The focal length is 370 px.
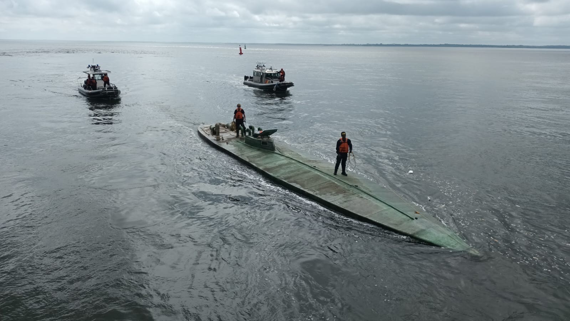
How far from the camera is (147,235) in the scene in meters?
15.0

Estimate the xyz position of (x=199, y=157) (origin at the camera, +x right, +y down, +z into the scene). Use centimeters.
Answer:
(-579, -22, 2464)

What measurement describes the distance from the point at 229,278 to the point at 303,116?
28.6 m

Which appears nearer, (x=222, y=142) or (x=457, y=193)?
(x=457, y=193)

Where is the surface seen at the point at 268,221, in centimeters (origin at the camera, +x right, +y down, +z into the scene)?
(-74, 268, 1620)

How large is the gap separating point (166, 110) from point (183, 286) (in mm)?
32773

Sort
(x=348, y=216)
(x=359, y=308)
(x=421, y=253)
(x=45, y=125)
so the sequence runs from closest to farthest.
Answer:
1. (x=359, y=308)
2. (x=421, y=253)
3. (x=348, y=216)
4. (x=45, y=125)

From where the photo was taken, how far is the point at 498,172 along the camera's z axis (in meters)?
22.1

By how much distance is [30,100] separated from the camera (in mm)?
46094

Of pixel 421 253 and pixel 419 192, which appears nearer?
pixel 421 253

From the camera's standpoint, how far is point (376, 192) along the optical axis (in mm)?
17406

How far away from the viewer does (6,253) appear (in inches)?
533

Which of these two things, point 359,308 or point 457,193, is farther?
point 457,193

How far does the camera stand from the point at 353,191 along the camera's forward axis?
56.3ft

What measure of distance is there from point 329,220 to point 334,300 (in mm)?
4751

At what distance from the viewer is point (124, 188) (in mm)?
19516

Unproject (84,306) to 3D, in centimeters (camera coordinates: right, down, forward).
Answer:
(-607, 441, 1107)

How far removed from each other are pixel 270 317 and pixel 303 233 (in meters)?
4.81

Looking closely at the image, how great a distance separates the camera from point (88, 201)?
17.9 m

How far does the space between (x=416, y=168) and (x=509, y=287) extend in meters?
11.6

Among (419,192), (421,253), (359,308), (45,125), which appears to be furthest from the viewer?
(45,125)

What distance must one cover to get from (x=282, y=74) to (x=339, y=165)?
38409 millimetres

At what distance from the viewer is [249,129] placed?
25234mm
